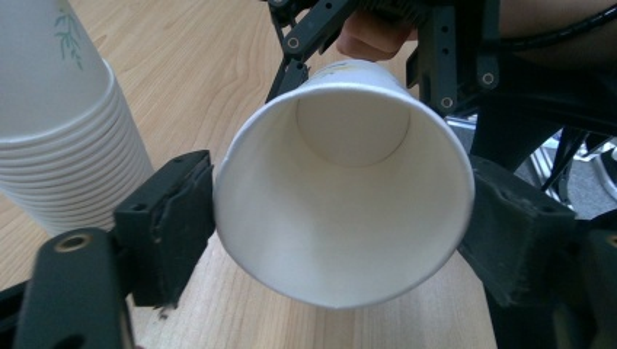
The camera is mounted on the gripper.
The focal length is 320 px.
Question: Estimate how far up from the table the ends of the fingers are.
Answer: 0.115 m

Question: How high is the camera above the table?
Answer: 0.202 m

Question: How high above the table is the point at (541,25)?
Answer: 0.105 m

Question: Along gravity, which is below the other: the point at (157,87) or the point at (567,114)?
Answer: the point at (157,87)

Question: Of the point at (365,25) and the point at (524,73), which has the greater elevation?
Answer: the point at (365,25)

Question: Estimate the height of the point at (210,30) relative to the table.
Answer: 0.000 m

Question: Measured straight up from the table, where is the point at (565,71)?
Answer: 0.051 m

